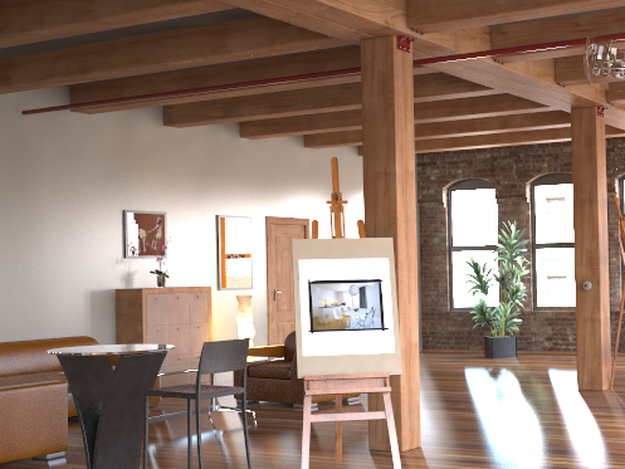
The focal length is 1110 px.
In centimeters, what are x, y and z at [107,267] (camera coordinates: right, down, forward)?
(-226, 36, 1254)

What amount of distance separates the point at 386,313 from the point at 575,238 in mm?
5117

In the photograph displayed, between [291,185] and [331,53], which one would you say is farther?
[291,185]

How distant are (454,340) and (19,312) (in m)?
8.56

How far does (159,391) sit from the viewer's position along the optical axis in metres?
6.00

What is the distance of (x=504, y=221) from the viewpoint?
17701 millimetres

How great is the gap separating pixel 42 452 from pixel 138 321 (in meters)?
4.19

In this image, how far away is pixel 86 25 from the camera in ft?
26.5

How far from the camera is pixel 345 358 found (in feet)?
24.1

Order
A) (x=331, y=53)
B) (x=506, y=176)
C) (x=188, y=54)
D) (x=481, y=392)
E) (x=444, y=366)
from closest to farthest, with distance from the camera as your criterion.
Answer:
1. (x=188, y=54)
2. (x=331, y=53)
3. (x=481, y=392)
4. (x=444, y=366)
5. (x=506, y=176)

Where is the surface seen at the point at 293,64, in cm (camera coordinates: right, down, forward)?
(-17, -159, 1054)

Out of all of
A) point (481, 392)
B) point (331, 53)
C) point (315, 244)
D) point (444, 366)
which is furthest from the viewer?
point (444, 366)

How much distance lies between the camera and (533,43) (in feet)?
30.1

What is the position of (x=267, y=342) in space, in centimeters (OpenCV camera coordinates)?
(-60, 144, 1493)

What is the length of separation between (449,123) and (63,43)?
6046 mm

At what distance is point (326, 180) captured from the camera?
16261mm

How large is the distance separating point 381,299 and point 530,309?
10.4m

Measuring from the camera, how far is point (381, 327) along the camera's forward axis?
7447 mm

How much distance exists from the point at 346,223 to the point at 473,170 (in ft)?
8.61

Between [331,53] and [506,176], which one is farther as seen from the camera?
[506,176]

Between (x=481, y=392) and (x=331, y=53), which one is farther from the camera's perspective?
(x=481, y=392)

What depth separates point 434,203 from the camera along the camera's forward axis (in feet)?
60.4

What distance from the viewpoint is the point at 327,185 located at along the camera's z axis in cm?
1628
